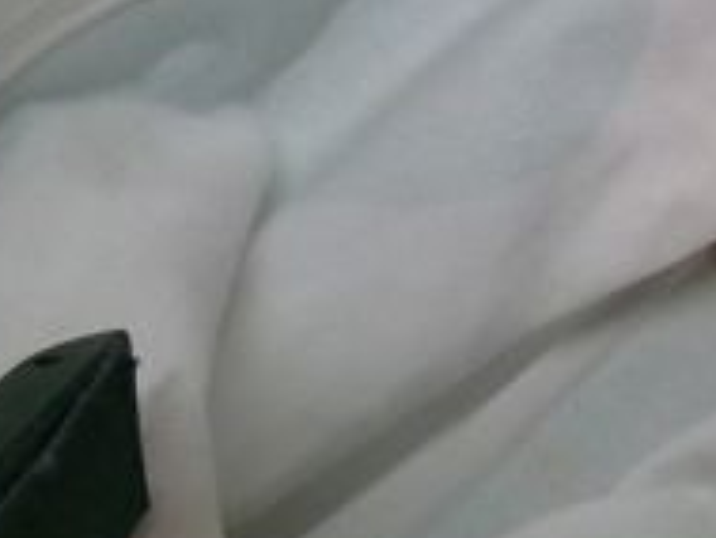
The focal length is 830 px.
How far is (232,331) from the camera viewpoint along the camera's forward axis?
0.467ft

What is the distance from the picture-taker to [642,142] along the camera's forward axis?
0.559 feet

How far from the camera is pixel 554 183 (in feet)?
0.55

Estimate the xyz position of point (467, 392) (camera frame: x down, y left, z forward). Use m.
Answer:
(0.026, -0.023, 0.172)

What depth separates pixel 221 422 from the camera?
141 millimetres

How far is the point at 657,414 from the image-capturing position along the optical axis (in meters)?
0.18

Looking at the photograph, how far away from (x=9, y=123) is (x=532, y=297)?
10.2 centimetres

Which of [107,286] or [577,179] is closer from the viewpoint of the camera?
[107,286]

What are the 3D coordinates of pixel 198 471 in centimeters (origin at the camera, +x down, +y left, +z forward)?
(2.4, 1.9, 9.8)

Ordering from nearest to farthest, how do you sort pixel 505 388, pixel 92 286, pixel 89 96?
pixel 92 286 → pixel 89 96 → pixel 505 388

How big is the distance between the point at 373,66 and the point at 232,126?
3.3 centimetres

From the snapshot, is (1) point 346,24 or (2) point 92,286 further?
(1) point 346,24

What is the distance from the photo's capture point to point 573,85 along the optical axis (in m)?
0.17

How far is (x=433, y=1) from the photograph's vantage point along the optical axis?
0.18 meters

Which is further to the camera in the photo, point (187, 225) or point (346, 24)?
point (346, 24)

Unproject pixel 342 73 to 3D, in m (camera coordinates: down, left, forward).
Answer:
(-0.042, 0.003, 0.182)

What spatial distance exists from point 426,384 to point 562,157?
5.4 centimetres

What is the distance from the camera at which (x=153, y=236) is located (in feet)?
0.42

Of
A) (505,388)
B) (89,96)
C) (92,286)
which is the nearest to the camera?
(92,286)

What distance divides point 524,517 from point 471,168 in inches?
2.79

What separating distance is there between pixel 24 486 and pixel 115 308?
5.5 cm

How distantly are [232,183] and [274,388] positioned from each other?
40mm

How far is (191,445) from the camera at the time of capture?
0.321ft
